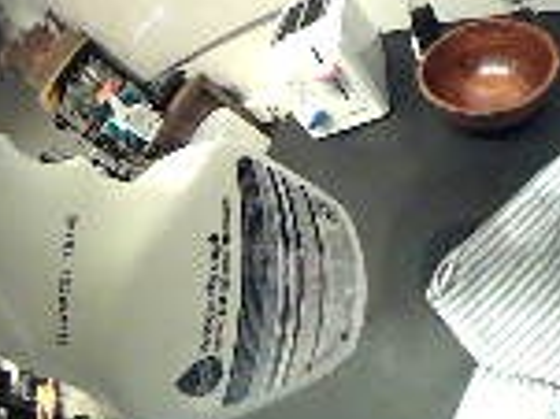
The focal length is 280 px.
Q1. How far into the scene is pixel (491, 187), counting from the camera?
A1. 26.9 centimetres or so.

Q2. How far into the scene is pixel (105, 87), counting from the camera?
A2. 91.8 centimetres or so.

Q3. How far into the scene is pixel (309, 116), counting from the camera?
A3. 46.1 centimetres or so.

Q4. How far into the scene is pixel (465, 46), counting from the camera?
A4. 29.6 centimetres or so.

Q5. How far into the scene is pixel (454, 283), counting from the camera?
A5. 25.1 centimetres or so.

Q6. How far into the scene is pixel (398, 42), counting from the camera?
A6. 48.8 centimetres or so.

